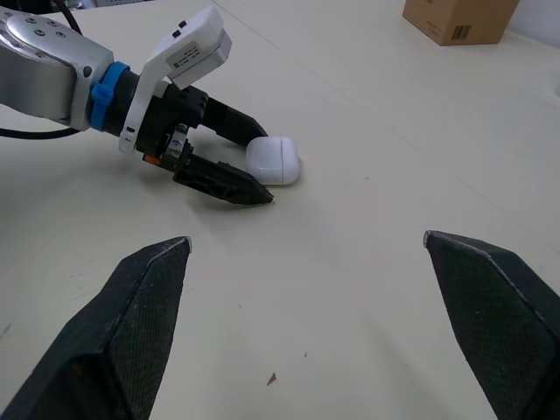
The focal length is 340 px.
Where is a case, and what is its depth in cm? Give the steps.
Position in the image: (274, 159)
Edge pixels: (245, 161), (299, 161)
Size in pixels = 299 - 245 = 54 px
Actual size: about 4.5 cm
Depth = focal length * actual size / size in pixels = 340 * 4.5 / 54 = 28.3 cm
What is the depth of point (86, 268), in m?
0.23
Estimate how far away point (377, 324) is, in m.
0.20
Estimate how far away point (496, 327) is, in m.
0.07
